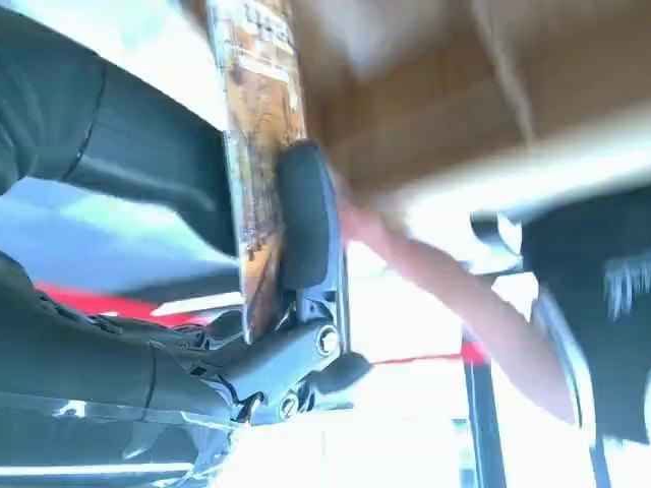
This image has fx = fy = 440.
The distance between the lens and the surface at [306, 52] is nine inches.
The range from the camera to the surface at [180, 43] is eleven inches.
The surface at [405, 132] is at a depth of eight inches.
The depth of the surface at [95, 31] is ten inches.
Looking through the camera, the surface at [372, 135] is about eight inches away.
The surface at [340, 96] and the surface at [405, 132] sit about two inches from each other.
